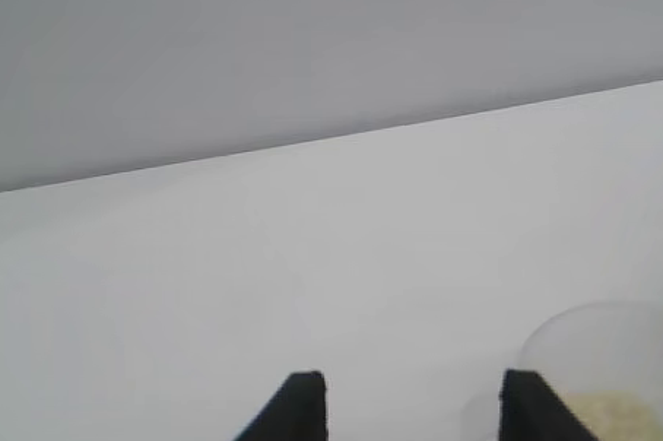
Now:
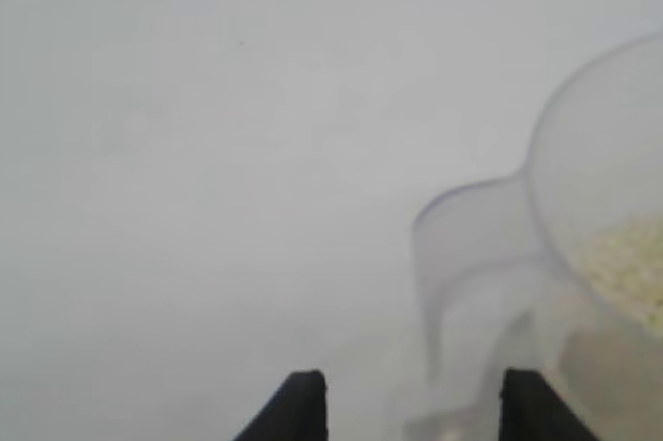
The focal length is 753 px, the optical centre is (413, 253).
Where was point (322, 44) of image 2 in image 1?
[355, 263]
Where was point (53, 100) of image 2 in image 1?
[172, 304]
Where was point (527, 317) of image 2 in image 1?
out of view
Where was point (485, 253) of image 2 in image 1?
[474, 414]
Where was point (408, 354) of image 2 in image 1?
out of view
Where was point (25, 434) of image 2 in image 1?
out of view
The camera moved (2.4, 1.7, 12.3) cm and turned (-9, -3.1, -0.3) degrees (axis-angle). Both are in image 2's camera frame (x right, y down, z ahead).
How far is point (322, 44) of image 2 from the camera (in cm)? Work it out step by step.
Match in image 1: (355, 263)
Lens distortion: small
Corrected for the turn = (355, 263) rotated by (9, 3.1, 0.3) degrees = (396, 144)
Shift in y = 144 − 44 = 100 px
Pixels from centre = 144 − 253 = -109 px
Depth = (focal length × move down − pixels from centre × move ahead) / shift = (753 × 1.7 − (-109) × 12.3) / 100 = (1280.1 − (-1340.7)) / 100 = 2620.8 / 100 = 26.2 cm
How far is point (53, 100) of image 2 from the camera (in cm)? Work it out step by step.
Match in image 1: (172, 304)
Lens distortion: small
Corrected for the turn = (172, 304) rotated by (9, 3.1, 0.3) degrees = (216, 184)
Shift in x = 216 − 53 = 163 px
Pixels from centre = 216 − 413 = -197 px
Depth = (focal length × move right − pixels from centre × move ahead) / shift = (753 × 2.4 − (-197) × 12.3) / 163 = (1807.2 − (-2423.1)) / 163 = 4230.3 / 163 = 26.0 cm
